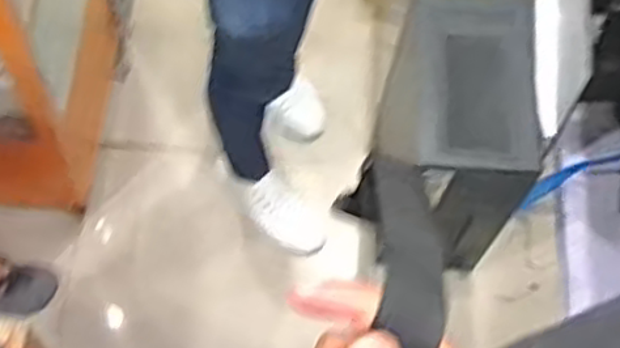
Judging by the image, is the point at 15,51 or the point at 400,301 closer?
the point at 400,301

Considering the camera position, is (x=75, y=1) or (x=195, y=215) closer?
(x=75, y=1)

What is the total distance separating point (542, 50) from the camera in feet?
6.000

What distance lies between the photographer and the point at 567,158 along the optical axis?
5.996 ft

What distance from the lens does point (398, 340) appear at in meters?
0.302

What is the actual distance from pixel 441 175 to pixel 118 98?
92.5 cm

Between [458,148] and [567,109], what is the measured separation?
304 millimetres

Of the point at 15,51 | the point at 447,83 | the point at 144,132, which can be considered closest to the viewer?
the point at 15,51

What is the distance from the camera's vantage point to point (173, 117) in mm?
2017

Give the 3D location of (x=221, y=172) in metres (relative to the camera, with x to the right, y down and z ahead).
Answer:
(-0.184, -0.004, 1.701)

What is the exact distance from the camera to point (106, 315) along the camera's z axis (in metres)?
1.695

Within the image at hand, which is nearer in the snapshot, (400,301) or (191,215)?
(400,301)

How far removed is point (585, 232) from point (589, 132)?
23.6 centimetres

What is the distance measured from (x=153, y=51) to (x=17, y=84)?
2.635 feet

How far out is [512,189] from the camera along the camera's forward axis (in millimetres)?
1487

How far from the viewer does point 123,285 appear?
170.9cm

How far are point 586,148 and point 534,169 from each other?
1.560ft

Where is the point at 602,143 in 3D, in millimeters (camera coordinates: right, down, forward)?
(625, -63, 1860)

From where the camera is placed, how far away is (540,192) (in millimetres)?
1856

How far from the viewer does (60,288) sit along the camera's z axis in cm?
170.3

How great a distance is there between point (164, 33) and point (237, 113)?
2.088 feet

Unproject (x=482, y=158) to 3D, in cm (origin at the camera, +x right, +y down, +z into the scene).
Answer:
(28.0, -2.3, 139.5)

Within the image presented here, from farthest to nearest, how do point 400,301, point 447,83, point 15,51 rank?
point 447,83, point 15,51, point 400,301
